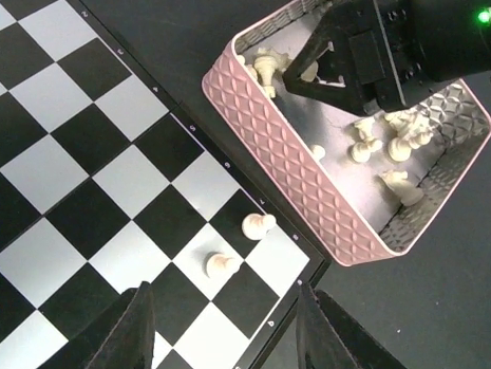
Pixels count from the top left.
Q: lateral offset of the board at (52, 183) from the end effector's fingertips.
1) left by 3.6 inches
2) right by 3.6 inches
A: 1) left by 3.6 inches
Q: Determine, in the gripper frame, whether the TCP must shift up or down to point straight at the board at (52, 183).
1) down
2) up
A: 1) down
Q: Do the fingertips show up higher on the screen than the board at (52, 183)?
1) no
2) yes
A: 1) no
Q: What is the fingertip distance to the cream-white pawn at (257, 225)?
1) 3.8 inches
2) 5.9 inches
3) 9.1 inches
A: 2) 5.9 inches
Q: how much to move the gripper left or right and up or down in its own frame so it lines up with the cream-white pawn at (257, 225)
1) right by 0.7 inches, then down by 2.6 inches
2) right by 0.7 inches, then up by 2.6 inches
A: 1) right by 0.7 inches, then down by 2.6 inches
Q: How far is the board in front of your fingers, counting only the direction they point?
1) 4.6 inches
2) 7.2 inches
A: 1) 4.6 inches
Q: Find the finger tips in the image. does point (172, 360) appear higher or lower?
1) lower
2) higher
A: 1) lower
